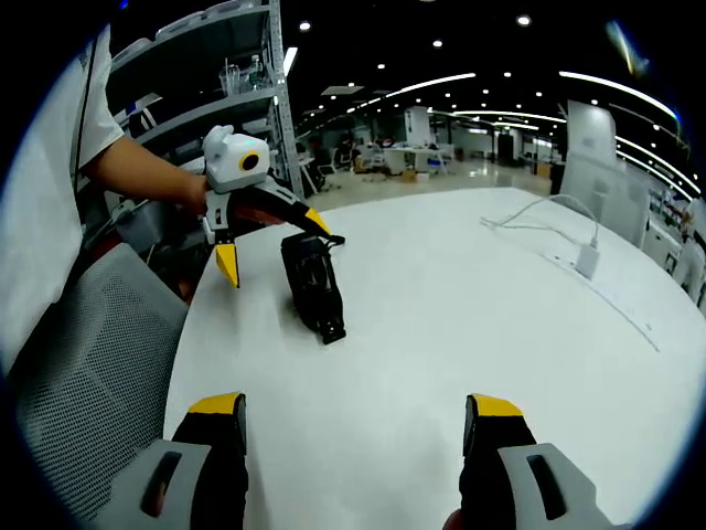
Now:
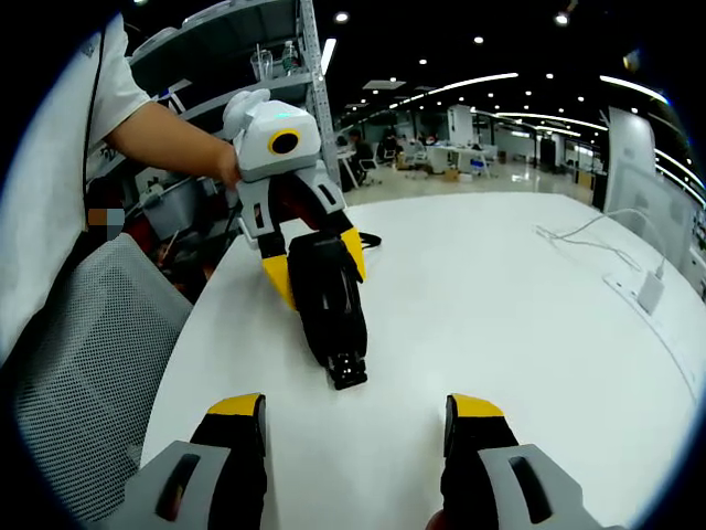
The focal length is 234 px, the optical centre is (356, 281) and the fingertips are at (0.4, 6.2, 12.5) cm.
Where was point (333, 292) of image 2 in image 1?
[319, 270]
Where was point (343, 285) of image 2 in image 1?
[323, 269]
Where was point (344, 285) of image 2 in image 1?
[324, 269]
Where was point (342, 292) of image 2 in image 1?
[324, 272]
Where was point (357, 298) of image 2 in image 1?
[334, 279]
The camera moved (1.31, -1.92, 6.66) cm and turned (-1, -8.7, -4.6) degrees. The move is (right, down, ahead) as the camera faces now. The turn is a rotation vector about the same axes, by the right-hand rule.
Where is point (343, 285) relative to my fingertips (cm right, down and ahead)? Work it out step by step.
In image 1: (323, 269)
Lens distortion: small
With the camera's turn undone = (323, 269) rotated by (1, 8.7, 4.6) degrees = (360, 264)
Disparity in y = 264 - 285 = -21 px
Pixels from centre = 264 - 281 = -17 px
Depth = (focal length * move down - pixels from centre * move ahead) / disparity = (234 * (-1.92) - (-17) * 6.66) / (-21) = (-449.28 - (-113.22)) / (-21) = -336.06 / (-21) = 16.0 cm
Right of the camera = (x - centre x) * depth / focal length = (343 - 356) * 16.0 / 234 = -0.9 cm
Down from the camera = (y - centre y) * depth / focal length = (285 - 281) * 16.0 / 234 = 0.3 cm
Offset = (right, down, depth) - fingertips = (-0.9, 0.3, 16.0) - (0.4, 6.2, 12.5) = (-1.3, -5.9, 3.5) cm
Between the fingers? no
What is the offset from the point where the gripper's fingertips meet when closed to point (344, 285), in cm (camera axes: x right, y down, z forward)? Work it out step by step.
In image 1: (324, 269)
Lens distortion: small
With the camera's turn undone = (324, 269) rotated by (1, 8.7, 4.6) degrees = (361, 264)
Disparity in y = 264 - 285 = -21 px
Pixels from centre = 264 - 281 = -17 px
Depth = (focal length * move down - pixels from centre * move ahead) / disparity = (234 * (-1.92) - (-17) * 6.66) / (-21) = (-449.28 - (-113.22)) / (-21) = -336.06 / (-21) = 16.0 cm
Right of the camera = (x - centre x) * depth / focal length = (344 - 356) * 16.0 / 234 = -0.8 cm
Down from the camera = (y - centre y) * depth / focal length = (285 - 281) * 16.0 / 234 = 0.3 cm
Offset = (right, down, depth) - fingertips = (-0.8, 0.3, 16.0) - (0.4, 6.2, 12.5) = (-1.2, -5.9, 3.5) cm
Between the fingers? no
